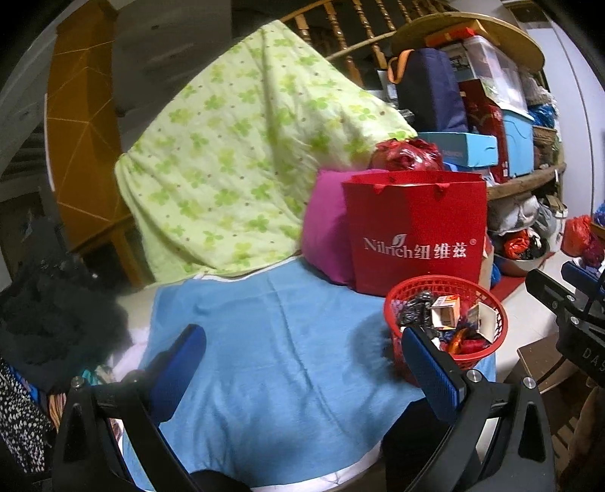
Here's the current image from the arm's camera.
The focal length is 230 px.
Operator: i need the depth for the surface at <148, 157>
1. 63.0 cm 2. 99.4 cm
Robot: 2. 99.4 cm
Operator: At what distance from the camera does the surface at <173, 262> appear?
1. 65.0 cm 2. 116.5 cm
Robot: 2. 116.5 cm
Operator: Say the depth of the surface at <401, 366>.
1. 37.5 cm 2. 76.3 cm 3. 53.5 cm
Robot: 1. 37.5 cm
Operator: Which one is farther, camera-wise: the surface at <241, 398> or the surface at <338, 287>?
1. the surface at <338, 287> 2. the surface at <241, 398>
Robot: 1. the surface at <338, 287>
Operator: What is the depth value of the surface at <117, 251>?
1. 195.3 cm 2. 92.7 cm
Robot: 2. 92.7 cm
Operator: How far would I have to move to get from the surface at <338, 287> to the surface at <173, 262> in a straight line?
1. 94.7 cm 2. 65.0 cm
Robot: 1. 94.7 cm
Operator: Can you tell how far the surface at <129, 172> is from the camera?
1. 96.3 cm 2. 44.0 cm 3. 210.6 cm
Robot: 1. 96.3 cm
